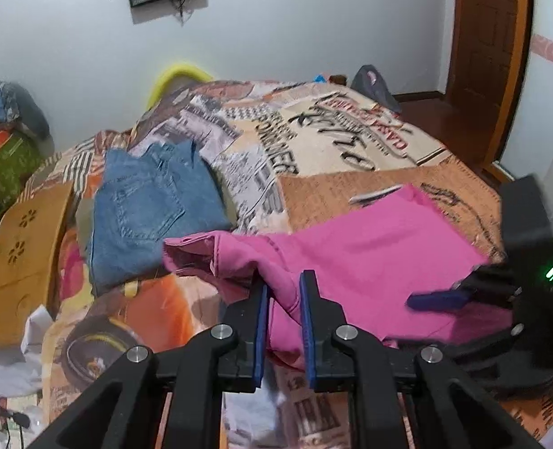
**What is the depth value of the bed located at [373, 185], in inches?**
16.9in

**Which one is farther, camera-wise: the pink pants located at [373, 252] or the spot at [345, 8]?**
The spot at [345, 8]

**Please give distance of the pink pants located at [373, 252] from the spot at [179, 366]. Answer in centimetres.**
22.3cm

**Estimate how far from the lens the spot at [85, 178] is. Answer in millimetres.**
765mm

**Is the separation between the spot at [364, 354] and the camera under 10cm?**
Yes

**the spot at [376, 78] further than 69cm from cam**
Yes

